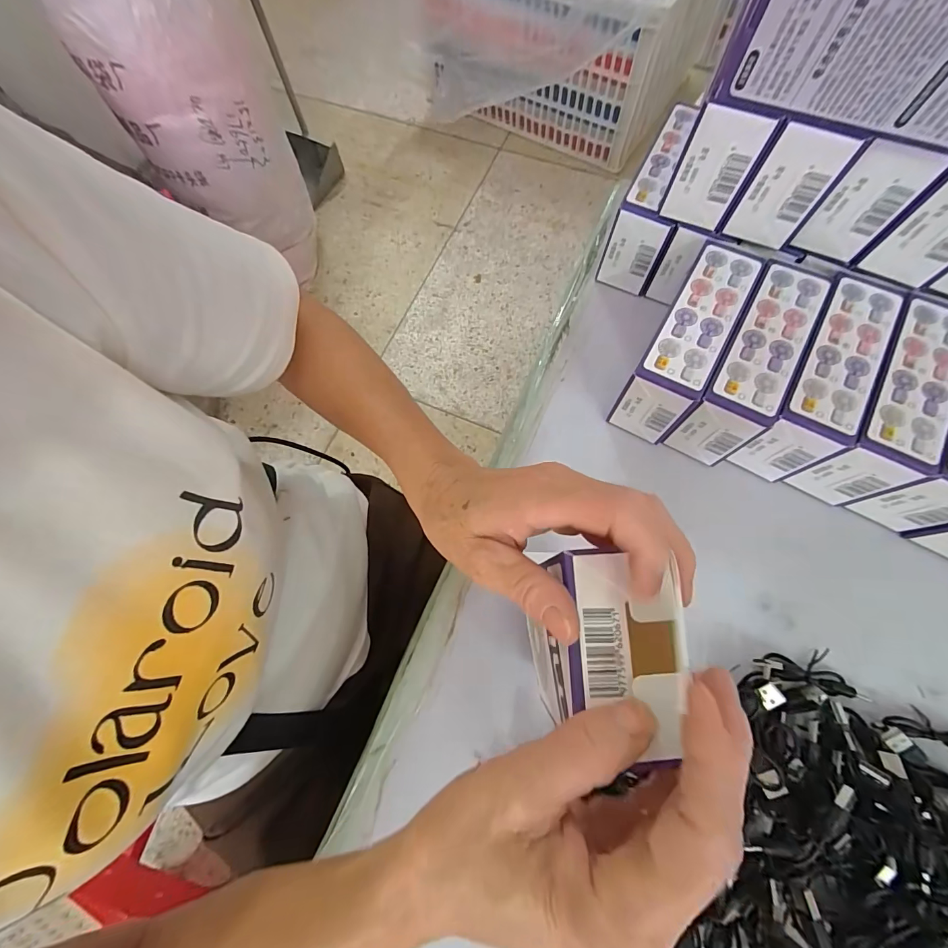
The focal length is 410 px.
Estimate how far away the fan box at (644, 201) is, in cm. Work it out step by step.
Edges: (693, 107), (616, 288)
Actual size ≈ 17.6 cm
Size in the image = sqrt((693 - 616)^2 + (288 - 107)^2) = 197 px
Depth = focal length * actual size / size in the image = 410 * 17.6 / 197 = 36.6 cm
